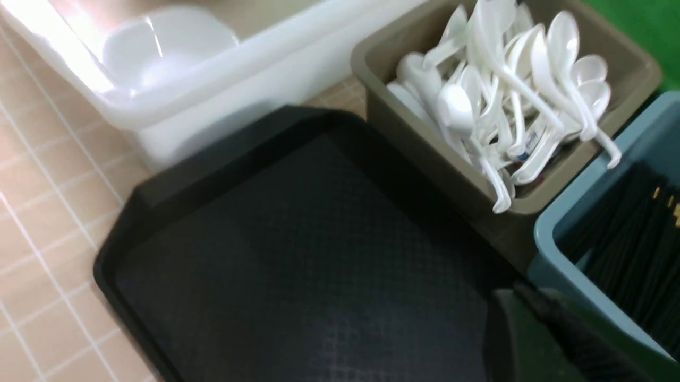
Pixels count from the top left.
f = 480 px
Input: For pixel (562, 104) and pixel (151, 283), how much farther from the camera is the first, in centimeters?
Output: 7
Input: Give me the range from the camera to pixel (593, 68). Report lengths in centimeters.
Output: 52
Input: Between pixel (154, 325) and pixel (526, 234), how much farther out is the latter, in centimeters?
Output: 11
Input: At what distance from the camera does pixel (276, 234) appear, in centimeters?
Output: 45
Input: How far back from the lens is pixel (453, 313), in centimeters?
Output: 44
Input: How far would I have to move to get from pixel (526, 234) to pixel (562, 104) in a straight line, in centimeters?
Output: 14
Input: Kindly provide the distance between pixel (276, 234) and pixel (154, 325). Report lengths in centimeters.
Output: 13
